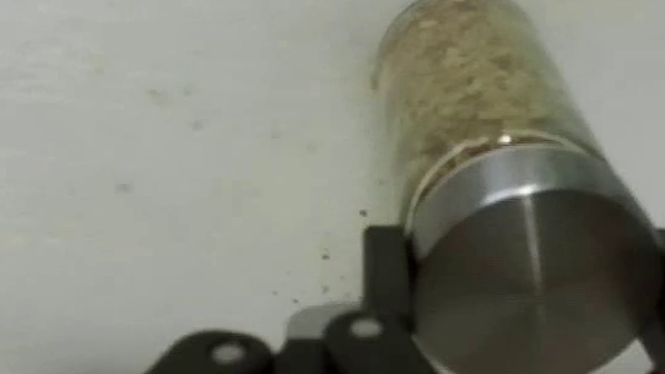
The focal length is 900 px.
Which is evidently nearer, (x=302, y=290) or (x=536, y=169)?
(x=536, y=169)

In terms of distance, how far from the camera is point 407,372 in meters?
0.11

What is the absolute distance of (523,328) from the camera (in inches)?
6.08

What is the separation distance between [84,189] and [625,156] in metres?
0.15

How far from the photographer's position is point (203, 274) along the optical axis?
265mm

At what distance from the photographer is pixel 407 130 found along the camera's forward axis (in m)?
0.19

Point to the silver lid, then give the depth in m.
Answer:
[536, 278], 0.151 m

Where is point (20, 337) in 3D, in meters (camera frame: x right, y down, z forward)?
(-0.093, 0.045, 0.271)

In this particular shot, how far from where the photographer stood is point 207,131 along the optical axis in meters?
0.24

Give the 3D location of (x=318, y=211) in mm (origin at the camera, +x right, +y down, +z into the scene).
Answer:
(-4, 7, 258)

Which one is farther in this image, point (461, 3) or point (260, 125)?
point (260, 125)

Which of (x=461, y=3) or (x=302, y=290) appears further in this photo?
(x=302, y=290)

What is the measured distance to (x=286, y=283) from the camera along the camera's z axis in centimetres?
27.0

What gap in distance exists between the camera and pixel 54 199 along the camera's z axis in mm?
247

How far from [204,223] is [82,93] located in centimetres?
5.0

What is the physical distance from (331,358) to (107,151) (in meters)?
0.14

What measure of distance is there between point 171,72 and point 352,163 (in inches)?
2.19

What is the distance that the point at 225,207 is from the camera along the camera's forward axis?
25.4 cm
